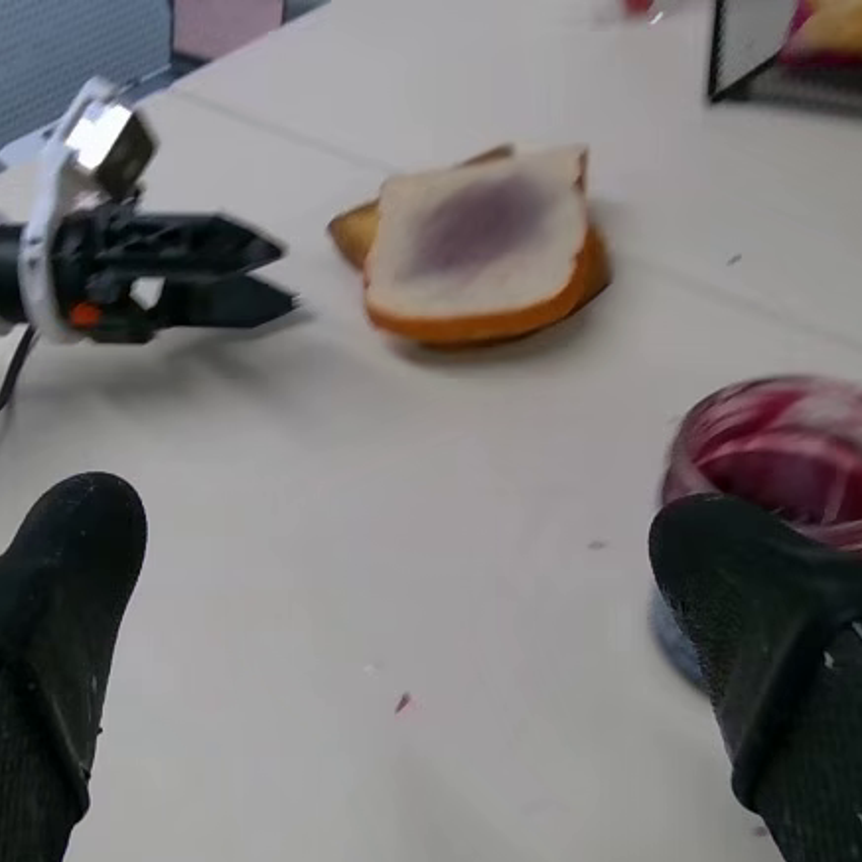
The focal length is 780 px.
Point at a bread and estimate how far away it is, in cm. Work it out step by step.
Location: (486, 255)
Opposite edges: (366, 273), (594, 232)
Span in pixels = sqrt((594 - 366)^2 + (273 - 232)^2) = 232 px
Actual span: about 10.5 cm
Distance from the camera = focal length * actual span / span in pixels = 780 * 10.5 / 232 = 35.3 cm
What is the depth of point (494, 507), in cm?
28.3
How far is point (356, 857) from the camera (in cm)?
21.7
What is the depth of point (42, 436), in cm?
38.8
